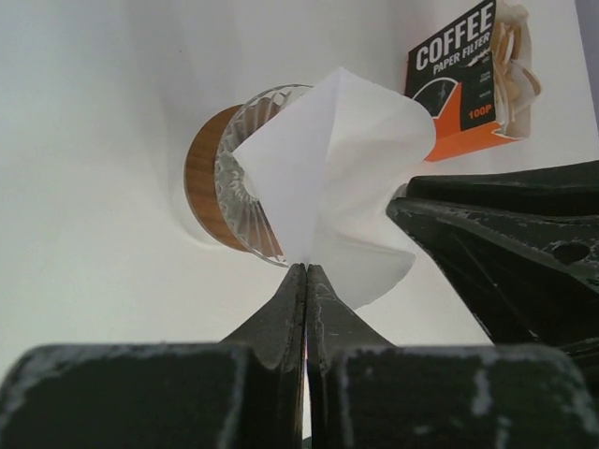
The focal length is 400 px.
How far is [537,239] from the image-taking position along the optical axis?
11.9 centimetres

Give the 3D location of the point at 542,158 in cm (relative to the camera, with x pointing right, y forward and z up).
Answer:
(36.6, 59.1, 9.9)

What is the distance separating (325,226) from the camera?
0.503 feet

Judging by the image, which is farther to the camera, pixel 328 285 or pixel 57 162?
pixel 57 162

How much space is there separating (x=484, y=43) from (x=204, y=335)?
394 mm

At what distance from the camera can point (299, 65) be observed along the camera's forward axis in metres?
0.444

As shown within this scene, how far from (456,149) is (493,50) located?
106mm

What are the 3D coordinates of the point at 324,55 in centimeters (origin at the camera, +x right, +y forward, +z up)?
(2.9, 45.8, 19.3)

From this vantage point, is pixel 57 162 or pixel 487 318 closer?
pixel 487 318

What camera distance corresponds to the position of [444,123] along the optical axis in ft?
1.391

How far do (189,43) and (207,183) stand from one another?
0.218 metres

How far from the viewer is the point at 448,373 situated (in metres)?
0.032

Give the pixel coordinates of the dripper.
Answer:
(238, 198)

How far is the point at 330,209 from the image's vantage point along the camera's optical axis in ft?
0.504

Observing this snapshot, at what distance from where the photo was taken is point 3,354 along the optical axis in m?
0.325

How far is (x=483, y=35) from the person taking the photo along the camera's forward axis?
1.283 feet

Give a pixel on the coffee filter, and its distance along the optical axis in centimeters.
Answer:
(333, 168), 14.8 centimeters

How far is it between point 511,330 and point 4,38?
0.425 meters

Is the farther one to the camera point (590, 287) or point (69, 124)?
point (69, 124)
